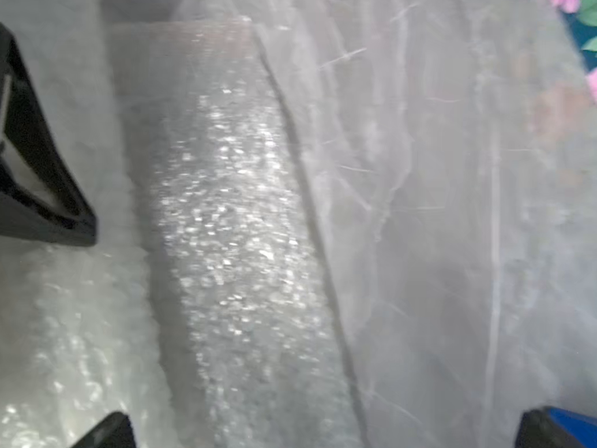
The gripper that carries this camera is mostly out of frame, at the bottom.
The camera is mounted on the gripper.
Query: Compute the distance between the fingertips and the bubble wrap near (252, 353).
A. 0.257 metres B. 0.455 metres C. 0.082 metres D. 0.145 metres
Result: D. 0.145 metres
